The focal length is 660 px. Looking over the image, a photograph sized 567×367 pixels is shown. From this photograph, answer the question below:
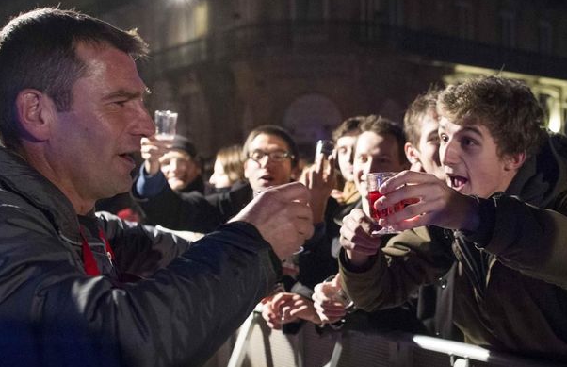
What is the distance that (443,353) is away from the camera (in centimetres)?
288

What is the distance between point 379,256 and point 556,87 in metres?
26.8

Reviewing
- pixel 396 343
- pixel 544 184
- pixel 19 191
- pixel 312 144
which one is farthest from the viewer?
pixel 312 144

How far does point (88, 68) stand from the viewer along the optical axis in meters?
1.88

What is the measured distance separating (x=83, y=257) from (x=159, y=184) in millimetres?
2496

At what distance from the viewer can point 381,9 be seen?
2244 centimetres

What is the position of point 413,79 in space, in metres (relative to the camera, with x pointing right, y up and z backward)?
(4.44, 3.55, -22.62)

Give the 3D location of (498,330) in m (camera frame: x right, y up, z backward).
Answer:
(0.87, -0.59, -2.66)

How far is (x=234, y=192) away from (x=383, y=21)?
18326mm

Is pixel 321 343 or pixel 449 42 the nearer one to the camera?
pixel 321 343

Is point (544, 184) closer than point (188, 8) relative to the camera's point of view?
Yes

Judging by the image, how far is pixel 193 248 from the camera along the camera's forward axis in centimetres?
159

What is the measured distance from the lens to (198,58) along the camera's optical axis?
79.1 ft

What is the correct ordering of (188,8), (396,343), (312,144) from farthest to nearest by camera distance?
(188,8) > (312,144) > (396,343)

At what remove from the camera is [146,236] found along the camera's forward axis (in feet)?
9.42

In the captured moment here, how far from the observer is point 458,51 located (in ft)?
79.1

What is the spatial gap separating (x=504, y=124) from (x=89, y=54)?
1685 mm

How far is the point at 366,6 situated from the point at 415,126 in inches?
763

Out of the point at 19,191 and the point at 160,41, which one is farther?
the point at 160,41

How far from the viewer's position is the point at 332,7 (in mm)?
21937

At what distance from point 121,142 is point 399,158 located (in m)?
2.53

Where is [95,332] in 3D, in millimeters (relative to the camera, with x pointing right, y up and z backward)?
(-388, -307, -1363)

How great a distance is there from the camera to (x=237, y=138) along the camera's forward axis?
22.6 metres
